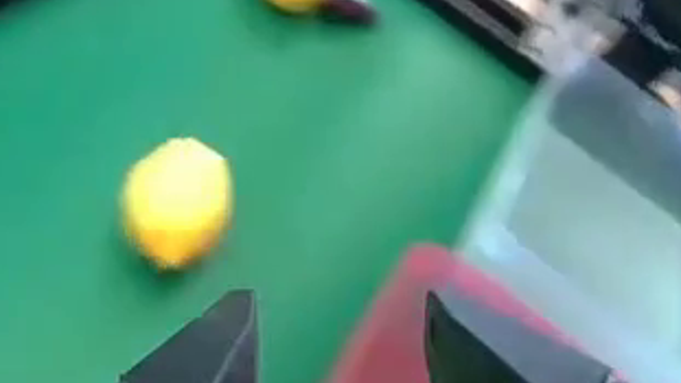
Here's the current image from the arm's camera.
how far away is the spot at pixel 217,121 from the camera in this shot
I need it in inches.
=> 17.4 in.
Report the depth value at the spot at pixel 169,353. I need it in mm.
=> 80 mm.
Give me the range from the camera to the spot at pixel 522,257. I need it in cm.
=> 39.8 cm.
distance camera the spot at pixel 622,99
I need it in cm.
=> 59.4 cm.
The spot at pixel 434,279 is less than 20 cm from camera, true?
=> No.
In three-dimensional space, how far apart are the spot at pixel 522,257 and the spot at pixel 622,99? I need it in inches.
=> 10.2 in.
